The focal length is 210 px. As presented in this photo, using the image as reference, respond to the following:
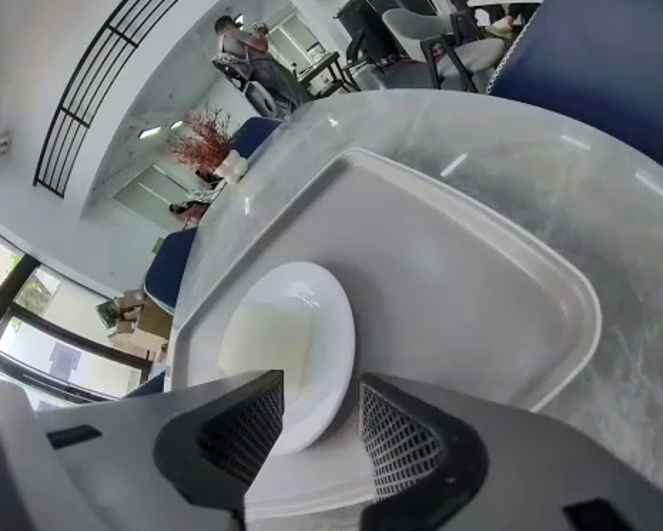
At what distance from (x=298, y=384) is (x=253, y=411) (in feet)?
0.226

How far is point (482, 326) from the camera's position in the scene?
98 mm

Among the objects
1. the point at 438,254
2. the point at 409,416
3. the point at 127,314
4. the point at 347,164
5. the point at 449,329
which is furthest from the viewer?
the point at 127,314

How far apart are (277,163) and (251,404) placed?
49.6cm

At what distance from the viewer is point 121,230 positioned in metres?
3.343

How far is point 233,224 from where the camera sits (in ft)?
1.457

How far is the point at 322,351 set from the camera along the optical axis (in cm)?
14.0

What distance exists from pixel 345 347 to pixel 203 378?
0.209 m

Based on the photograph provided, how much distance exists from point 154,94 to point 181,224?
309.1 cm

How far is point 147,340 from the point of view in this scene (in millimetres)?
2390

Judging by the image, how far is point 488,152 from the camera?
15.3cm

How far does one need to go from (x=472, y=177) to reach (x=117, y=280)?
15.567 feet

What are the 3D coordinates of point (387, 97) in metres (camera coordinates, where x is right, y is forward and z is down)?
(0.097, 0.311, -0.284)

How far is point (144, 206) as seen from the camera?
161.88 inches

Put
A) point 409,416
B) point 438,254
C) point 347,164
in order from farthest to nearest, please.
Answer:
point 347,164 > point 438,254 > point 409,416

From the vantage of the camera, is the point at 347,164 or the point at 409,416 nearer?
the point at 409,416

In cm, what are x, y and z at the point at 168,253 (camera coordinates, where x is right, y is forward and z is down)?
(-56.6, 63.8, -4.4)

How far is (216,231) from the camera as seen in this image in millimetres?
515

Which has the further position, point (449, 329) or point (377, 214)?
point (377, 214)

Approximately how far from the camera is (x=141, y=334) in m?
2.310

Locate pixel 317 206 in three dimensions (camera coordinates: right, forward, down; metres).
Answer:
(-0.016, 0.244, -0.068)

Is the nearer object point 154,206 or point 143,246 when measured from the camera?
point 143,246

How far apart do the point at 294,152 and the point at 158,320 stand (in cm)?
336.2
